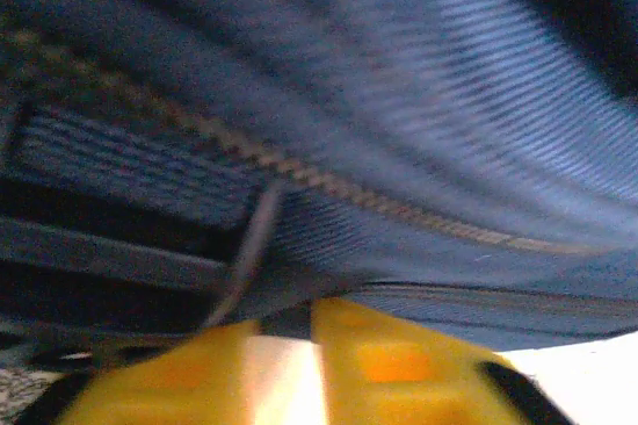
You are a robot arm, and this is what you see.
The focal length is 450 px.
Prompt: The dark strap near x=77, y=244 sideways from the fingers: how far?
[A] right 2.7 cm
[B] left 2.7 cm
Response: B

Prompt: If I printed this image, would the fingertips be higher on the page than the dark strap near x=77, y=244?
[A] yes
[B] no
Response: B

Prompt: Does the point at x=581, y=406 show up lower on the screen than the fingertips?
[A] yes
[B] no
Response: A

